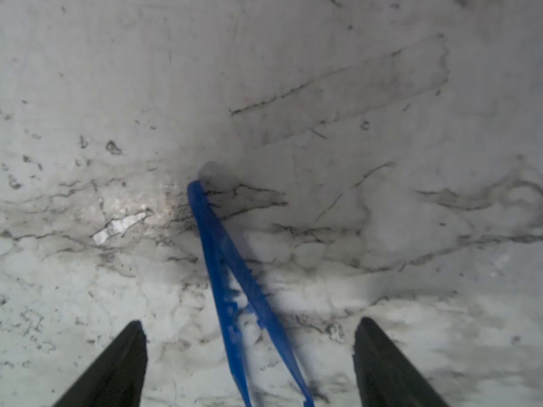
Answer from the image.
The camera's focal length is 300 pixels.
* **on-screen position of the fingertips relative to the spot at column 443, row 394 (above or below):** above
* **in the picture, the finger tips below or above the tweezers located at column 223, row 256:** below
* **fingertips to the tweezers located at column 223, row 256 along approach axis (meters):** 0.014
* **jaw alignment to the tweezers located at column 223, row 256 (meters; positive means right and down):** -0.006, -0.019
